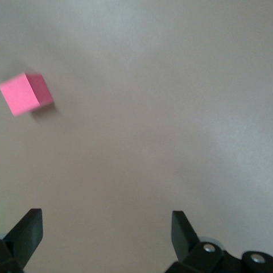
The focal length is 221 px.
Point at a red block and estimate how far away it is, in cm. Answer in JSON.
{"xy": [25, 94], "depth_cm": 40.4}
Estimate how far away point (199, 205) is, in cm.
47.9
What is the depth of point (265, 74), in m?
0.40
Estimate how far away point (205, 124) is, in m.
0.43
